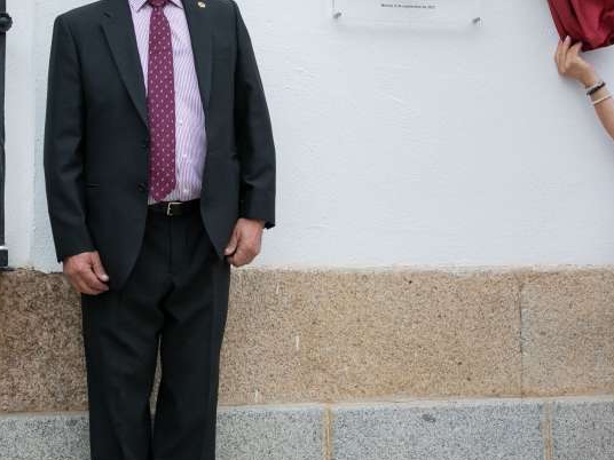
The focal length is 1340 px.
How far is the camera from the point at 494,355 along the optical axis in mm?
4728

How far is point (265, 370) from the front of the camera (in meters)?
4.49

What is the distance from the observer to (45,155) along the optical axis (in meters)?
4.03

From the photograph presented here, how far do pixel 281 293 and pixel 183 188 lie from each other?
614 millimetres

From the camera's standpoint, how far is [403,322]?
465 centimetres

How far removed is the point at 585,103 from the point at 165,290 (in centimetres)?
174

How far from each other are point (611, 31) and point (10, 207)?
217 cm

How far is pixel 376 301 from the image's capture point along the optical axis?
15.2 feet

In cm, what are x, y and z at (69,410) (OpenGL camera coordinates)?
(-77, -58, -431)

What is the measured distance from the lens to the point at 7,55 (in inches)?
170

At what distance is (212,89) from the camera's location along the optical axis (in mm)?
4124

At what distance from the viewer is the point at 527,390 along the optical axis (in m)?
4.76

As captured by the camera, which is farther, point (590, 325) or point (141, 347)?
point (590, 325)

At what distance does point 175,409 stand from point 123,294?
0.40 m

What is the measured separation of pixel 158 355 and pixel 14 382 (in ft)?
1.55

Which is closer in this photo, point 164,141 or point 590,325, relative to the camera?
point 164,141

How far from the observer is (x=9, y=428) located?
420cm

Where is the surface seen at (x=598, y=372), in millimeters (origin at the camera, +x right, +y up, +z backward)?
(1028, -504, -4832)

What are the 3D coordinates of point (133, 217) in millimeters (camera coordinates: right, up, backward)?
(-521, 36, -4002)

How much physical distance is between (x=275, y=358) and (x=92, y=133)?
3.31 feet
